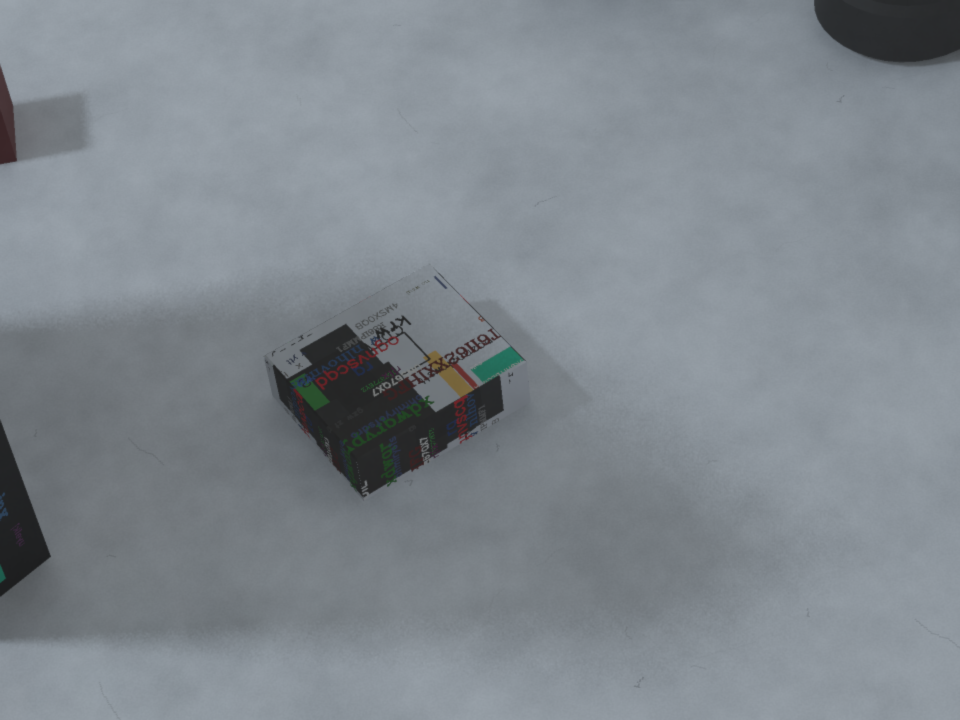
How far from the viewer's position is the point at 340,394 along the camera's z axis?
0.94m

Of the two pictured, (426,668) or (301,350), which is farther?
(301,350)

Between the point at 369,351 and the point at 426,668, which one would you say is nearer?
the point at 426,668

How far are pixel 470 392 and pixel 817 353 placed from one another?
0.15 metres

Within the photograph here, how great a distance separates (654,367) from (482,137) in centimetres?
16.5

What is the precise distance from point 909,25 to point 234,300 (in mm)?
340

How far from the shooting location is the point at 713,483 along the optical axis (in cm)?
93.1

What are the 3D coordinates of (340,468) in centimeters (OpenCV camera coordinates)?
(-5.8, 4.5, 94.4)

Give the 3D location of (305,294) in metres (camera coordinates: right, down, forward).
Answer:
(-0.078, -0.029, 1.018)

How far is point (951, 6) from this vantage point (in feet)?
3.49

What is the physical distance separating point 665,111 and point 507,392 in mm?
197

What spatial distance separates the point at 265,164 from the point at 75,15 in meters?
0.16

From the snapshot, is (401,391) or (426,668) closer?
(426,668)

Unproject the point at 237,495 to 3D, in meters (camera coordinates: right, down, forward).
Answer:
(-0.101, 0.056, 0.946)

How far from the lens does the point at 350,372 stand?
37.35 inches

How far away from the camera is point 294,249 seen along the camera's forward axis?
40.82 inches

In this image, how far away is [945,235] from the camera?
1.01m

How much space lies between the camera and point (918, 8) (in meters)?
1.06

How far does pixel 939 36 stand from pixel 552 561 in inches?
13.35

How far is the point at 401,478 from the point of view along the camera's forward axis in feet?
3.10

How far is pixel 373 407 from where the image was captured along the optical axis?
3.069 feet
